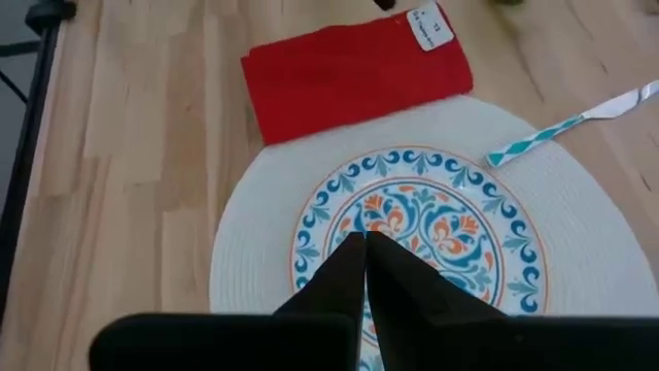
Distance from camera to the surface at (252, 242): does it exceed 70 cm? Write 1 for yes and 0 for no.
0
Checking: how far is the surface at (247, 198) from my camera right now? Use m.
approximately 0.317 m
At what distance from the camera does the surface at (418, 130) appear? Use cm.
approximately 33.5 cm
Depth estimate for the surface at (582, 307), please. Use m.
approximately 0.267 m
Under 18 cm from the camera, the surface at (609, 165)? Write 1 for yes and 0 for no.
0
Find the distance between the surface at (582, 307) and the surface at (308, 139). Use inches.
approximately 11.0 in
